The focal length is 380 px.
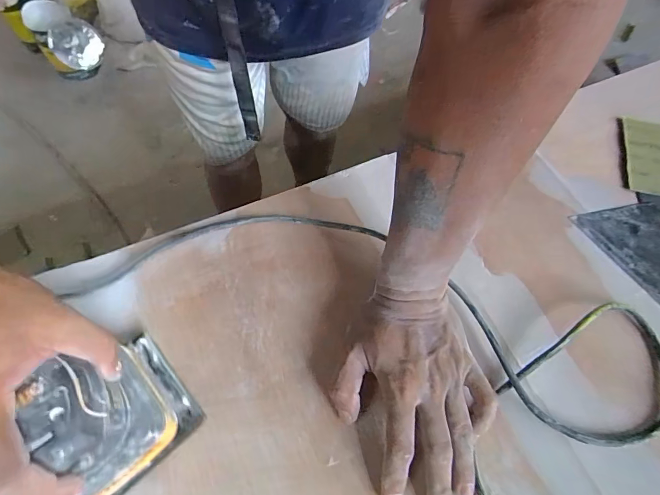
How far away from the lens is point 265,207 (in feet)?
1.422

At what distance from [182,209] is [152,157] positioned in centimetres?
21.9

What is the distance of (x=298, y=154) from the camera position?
0.858 metres

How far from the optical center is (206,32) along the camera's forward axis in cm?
46.9

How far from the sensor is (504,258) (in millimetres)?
403

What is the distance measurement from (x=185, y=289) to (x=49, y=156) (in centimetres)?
126.3

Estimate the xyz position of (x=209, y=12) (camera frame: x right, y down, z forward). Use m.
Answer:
(-0.143, -0.277, 0.449)

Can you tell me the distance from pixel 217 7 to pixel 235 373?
40.7cm

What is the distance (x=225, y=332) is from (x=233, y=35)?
352 millimetres

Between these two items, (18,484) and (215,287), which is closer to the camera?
(18,484)

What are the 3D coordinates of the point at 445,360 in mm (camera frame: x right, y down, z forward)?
(94, 93, 316)

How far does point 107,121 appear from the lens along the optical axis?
1.263 metres

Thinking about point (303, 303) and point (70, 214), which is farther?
point (70, 214)

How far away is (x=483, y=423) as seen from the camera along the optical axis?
30.5cm

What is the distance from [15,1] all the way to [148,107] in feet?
2.050

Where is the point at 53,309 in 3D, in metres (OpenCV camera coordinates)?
(-0.171, 0.038, 0.233)

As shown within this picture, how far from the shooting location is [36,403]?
215 millimetres

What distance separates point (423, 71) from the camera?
0.209 metres

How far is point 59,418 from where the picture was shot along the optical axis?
216mm

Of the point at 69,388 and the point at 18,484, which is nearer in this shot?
the point at 18,484

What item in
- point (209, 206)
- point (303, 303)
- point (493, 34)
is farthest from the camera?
point (209, 206)

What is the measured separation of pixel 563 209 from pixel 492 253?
0.091m

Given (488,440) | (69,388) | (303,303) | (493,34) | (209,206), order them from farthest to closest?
1. (209,206)
2. (303,303)
3. (488,440)
4. (69,388)
5. (493,34)
